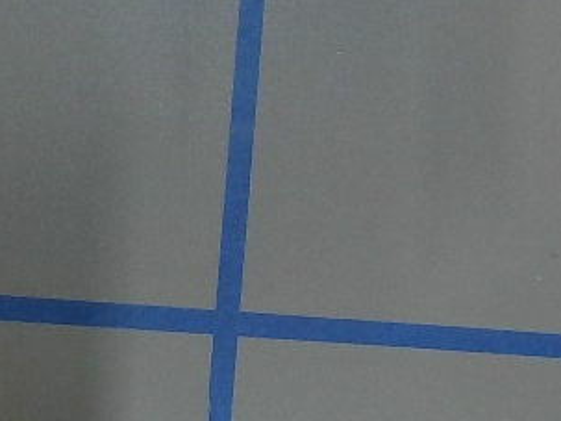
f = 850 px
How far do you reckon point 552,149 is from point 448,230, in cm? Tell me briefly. 5.6 cm or so.
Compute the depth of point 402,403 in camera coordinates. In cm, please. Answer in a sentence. It's about 34.9 cm away.
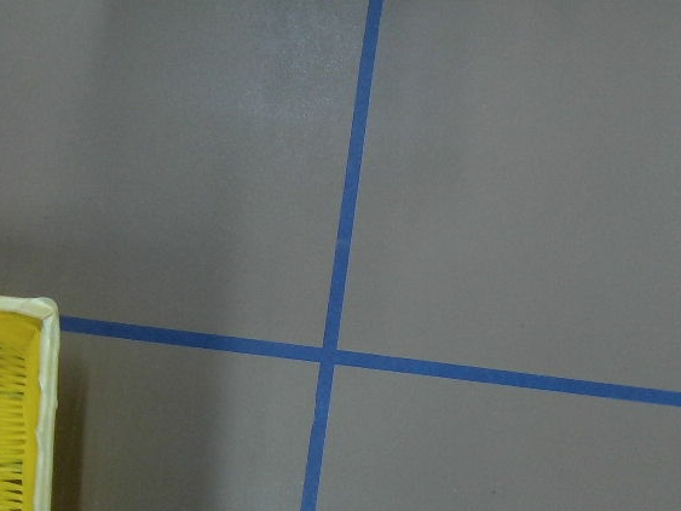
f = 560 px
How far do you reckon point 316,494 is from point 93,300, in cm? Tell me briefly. 19.9 cm or so.
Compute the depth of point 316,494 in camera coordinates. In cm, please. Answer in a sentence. It's about 37.6 cm away.
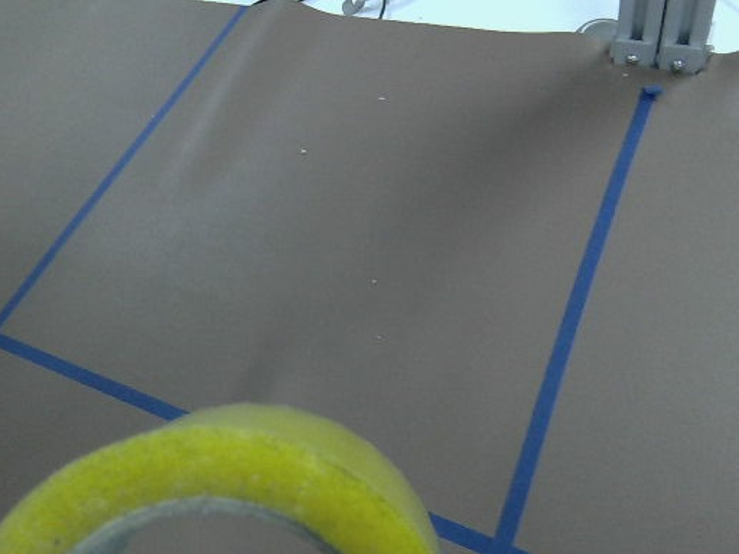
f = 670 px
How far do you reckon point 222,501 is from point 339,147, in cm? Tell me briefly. 44.7 cm or so.
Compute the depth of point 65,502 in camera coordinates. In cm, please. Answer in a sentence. It's about 11.3 cm away.
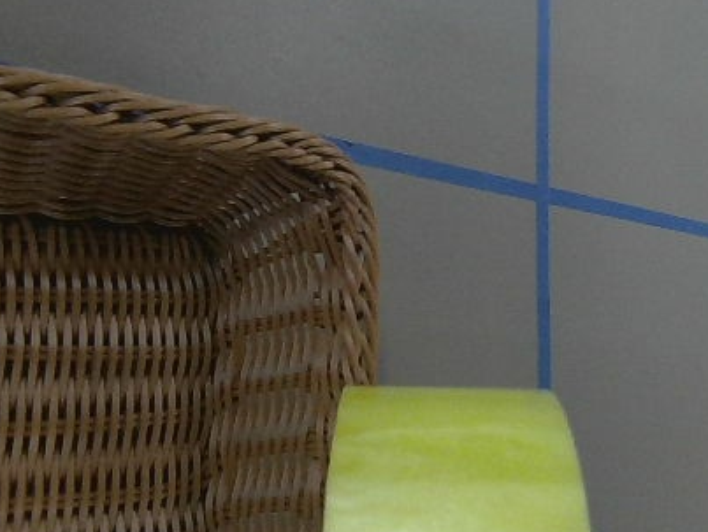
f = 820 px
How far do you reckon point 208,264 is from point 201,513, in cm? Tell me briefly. 9.5 cm or so.
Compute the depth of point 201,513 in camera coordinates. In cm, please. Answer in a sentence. It's about 31.3 cm away.
